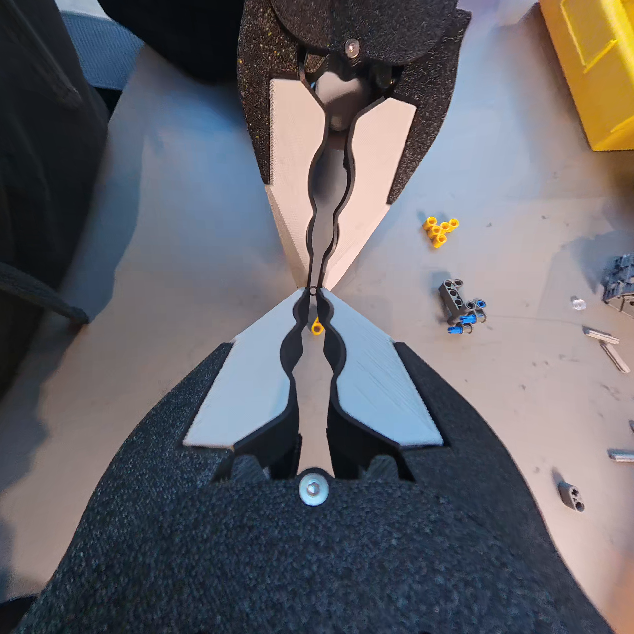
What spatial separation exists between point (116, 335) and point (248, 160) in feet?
0.532

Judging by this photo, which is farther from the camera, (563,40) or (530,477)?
(563,40)

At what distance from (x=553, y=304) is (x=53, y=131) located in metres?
0.356

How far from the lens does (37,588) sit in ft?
0.479

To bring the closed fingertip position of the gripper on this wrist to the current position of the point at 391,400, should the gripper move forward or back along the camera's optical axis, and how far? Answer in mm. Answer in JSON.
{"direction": "back", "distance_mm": 78}

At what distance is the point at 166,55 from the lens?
0.221m

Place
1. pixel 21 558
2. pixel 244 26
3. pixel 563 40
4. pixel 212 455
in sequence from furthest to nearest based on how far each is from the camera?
pixel 563 40
pixel 21 558
pixel 244 26
pixel 212 455

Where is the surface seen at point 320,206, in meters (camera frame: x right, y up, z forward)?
(0.003, 0.087, 0.209)

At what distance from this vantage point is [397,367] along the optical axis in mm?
85

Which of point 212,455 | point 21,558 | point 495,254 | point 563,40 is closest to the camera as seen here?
point 212,455

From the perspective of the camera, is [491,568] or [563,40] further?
[563,40]

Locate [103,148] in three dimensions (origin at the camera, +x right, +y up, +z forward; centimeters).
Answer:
(-16.1, 12.7, 20.1)

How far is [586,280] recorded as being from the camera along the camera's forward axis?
0.214 m

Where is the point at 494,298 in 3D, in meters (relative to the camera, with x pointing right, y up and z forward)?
(0.137, 0.014, 0.205)

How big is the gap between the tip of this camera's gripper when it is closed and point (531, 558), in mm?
126

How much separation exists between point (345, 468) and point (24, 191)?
23.9 centimetres

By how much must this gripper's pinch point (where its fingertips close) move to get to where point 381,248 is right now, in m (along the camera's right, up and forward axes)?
(0.050, 0.039, 0.054)

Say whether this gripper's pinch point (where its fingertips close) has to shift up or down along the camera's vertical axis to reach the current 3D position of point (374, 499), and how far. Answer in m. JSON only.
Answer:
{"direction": "down", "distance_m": 0.049}

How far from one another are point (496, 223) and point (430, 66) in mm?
151

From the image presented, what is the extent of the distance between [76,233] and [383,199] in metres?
0.204

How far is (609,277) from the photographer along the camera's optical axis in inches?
8.32

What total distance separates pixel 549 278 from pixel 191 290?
275 millimetres

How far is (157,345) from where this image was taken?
7.02 inches

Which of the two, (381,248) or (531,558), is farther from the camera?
(381,248)

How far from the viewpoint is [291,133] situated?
0.391 ft

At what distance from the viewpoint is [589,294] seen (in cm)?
21.2

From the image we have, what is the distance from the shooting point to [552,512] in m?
0.176
